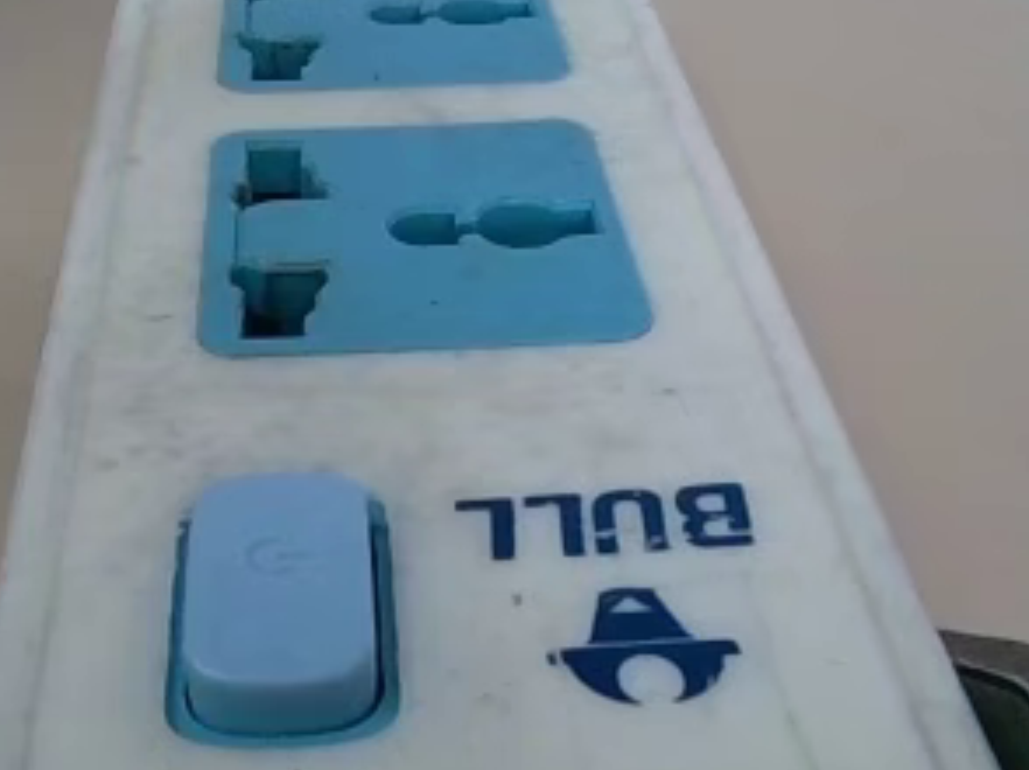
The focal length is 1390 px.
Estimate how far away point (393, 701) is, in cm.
7.3
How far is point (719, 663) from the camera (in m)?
0.073
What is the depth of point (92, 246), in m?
0.108
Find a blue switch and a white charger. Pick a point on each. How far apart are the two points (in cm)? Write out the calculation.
Blue switch: at (278, 635), depth: about 7.1 cm
White charger: at (477, 757), depth: about 7.0 cm
Gap across the image: about 1.2 cm
Depth gap = 7.1 - 7.0 = 0.1 cm
Distance = sqrt(gap across the image^2 + depth gap^2) = sqrt(1.2^2 + 0.1^2) = 1.2 cm
